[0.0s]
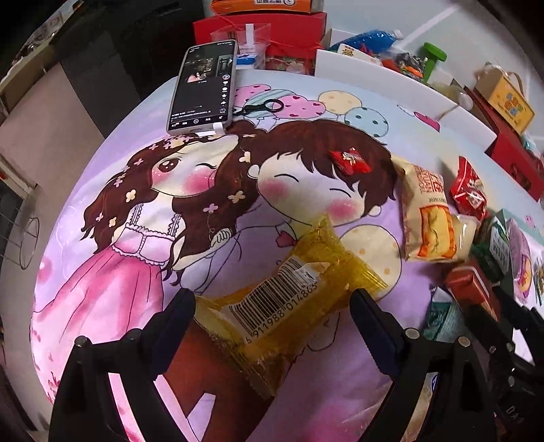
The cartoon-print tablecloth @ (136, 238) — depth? 15.4 cm.
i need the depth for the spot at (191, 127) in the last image 19.3 cm.
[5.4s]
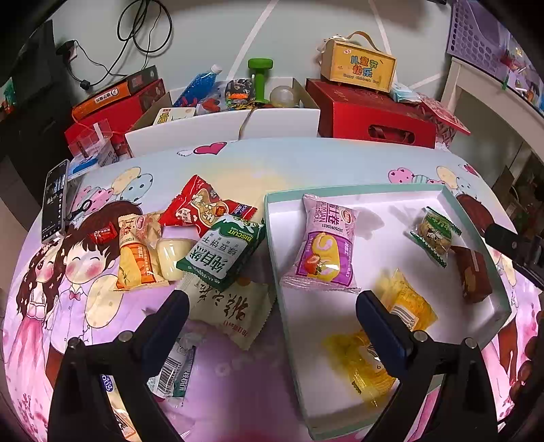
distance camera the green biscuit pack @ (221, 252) 16.6 cm.
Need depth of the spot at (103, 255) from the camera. 20.0 cm.
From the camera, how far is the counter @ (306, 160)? 30.3 cm.
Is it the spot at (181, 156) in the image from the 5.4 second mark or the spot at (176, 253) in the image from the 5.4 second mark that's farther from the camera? The spot at (181, 156) in the image from the 5.4 second mark.
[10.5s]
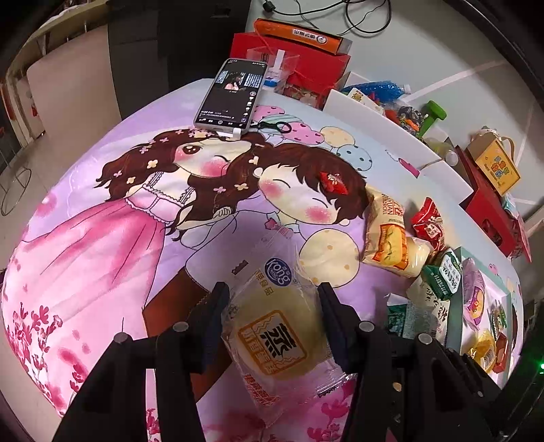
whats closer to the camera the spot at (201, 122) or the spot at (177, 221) The spot at (177, 221).
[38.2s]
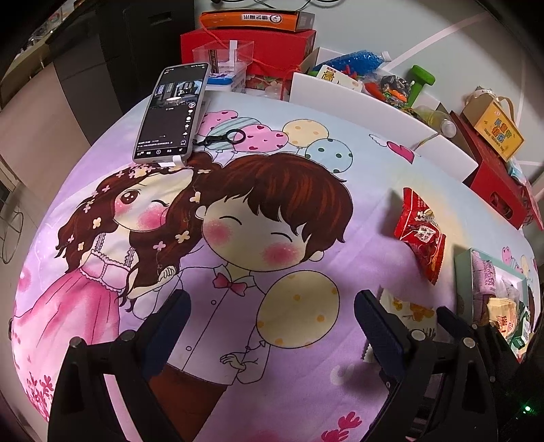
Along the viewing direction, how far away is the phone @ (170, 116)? 20.1 cm.
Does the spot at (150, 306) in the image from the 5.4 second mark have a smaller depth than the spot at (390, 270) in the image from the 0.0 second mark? Nope.
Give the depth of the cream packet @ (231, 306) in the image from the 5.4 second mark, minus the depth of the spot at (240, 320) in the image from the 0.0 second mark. 3.2 cm.
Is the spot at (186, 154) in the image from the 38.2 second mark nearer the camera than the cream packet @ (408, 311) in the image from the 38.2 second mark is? Nope.
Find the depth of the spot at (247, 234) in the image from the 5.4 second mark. 17.8 cm.
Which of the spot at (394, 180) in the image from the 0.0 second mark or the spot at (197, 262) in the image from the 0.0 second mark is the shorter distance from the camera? The spot at (197, 262) in the image from the 0.0 second mark.
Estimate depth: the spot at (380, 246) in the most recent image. 18.3 cm.
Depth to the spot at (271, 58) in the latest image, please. 33.0 cm.
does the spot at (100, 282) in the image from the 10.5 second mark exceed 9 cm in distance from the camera Yep.
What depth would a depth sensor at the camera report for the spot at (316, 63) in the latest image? 44.5 cm.
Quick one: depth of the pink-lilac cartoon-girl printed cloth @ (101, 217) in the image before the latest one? 16.1 cm.
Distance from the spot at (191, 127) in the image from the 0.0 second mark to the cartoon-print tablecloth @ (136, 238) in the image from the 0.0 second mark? 12.9 cm.
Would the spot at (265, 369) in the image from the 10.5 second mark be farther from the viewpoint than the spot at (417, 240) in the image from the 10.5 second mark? Nope.
